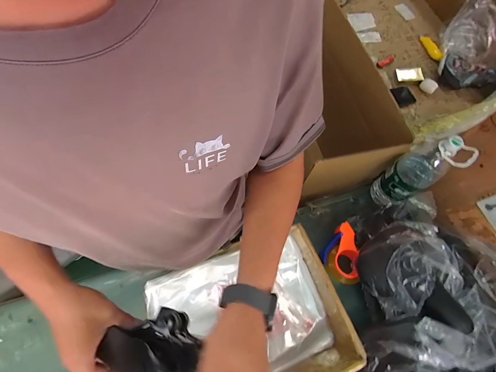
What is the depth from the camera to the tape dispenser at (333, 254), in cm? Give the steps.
Opposite edges: (345, 221), (345, 284)
True size across the line of sight: about 18.1 cm
Size in pixels = 284 - 221 = 63 px
Focal length: about 260 px
Distance from the camera = focal length * true size / size in pixels = 260 * 18.1 / 63 = 74.7 cm
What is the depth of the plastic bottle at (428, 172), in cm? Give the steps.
Opposite edges: (374, 201), (475, 148)
True size across the line of sight: about 30.9 cm
Size in pixels = sqrt((475 - 374)^2 + (201 - 148)^2) = 114 px
Distance from the camera = focal length * true size / size in pixels = 260 * 30.9 / 114 = 70.5 cm
